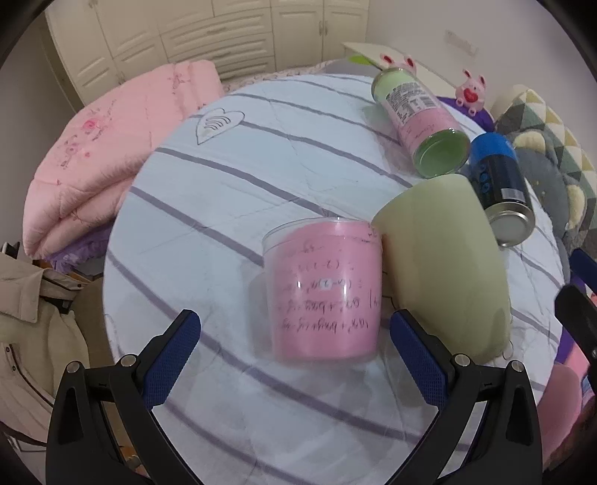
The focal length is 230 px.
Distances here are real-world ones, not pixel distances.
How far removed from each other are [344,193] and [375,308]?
0.369 ft

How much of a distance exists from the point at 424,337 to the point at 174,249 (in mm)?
179

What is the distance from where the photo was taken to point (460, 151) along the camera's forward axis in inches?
6.30

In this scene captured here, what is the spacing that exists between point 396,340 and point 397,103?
21.7 cm

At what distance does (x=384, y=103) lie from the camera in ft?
0.673

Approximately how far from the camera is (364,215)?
0.178 meters

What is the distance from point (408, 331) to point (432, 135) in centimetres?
15.9

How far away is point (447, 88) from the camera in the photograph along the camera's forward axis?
81.9 centimetres

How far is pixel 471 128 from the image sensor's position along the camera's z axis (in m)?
0.244

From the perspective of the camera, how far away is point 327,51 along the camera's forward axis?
4.546 ft

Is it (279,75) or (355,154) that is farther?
(279,75)

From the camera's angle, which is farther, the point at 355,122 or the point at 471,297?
the point at 355,122

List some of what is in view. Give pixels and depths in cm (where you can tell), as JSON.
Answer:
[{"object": "pale green cup", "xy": [444, 268], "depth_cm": 9.5}, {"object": "folded pink quilt", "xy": [97, 160]}]

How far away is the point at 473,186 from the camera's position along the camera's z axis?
17.5 centimetres

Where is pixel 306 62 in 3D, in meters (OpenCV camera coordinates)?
(0.103, -1.516, 1.453)

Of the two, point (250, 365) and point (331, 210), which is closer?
point (250, 365)

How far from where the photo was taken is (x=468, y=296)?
8.8 cm

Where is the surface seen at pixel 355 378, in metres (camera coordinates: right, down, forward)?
(0.039, 0.084, 0.126)
